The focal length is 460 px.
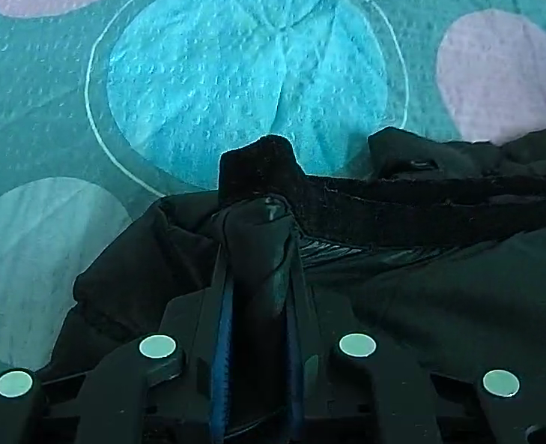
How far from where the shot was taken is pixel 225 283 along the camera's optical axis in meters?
0.10

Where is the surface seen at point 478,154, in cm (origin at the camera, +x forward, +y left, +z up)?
(19.9, -9.7, 2.8)

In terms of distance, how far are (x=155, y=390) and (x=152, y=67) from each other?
17.5cm

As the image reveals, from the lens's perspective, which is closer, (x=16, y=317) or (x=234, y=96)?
(x=16, y=317)

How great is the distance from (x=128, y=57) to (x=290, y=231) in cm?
15.6

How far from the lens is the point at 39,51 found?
205 mm

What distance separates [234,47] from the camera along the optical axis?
0.22m

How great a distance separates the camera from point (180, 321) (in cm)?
8.7

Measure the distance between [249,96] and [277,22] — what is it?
55 mm

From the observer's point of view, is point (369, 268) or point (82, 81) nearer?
point (369, 268)

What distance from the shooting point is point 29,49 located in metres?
0.20

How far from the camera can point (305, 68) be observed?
219 millimetres

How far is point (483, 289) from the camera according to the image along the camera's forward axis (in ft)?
0.51

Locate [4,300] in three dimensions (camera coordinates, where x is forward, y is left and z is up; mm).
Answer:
(153, 100, -34)

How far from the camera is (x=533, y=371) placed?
14.7 cm

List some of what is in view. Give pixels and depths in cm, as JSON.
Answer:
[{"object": "bedspread", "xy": [252, 49], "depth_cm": 22.0}]

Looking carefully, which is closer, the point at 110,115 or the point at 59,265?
the point at 59,265

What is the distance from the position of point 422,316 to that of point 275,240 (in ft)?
0.27
